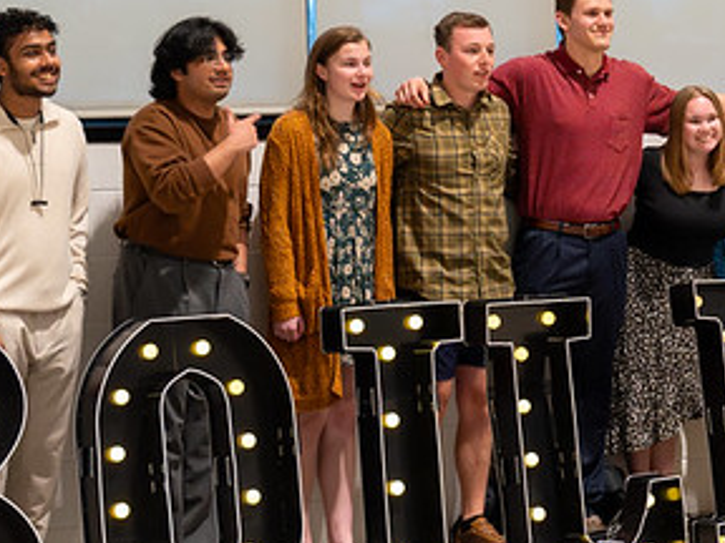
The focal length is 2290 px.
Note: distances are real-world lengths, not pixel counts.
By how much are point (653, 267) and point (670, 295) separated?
24 centimetres

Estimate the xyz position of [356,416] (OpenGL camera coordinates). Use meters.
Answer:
(-0.02, -0.40, -6.30)

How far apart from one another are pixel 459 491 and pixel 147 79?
5.12ft

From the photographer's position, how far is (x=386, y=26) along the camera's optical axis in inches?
273

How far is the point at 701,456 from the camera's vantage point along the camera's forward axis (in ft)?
24.4

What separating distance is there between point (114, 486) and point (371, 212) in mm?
1203

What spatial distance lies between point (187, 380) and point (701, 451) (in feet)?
6.63

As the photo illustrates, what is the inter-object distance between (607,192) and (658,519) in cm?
99

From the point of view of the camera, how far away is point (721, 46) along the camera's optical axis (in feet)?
24.6

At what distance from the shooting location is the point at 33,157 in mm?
6132

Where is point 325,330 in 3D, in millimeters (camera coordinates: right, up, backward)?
(-94, -155, -6034)

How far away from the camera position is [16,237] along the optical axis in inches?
240

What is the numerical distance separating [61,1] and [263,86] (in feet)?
2.12

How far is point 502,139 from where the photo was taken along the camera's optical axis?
6.61m

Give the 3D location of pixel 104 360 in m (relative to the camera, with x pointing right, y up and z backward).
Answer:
(-0.64, -0.22, -5.77)

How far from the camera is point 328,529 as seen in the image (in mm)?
6580

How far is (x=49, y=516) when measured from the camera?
21.0 feet

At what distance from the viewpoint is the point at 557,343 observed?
20.6 ft
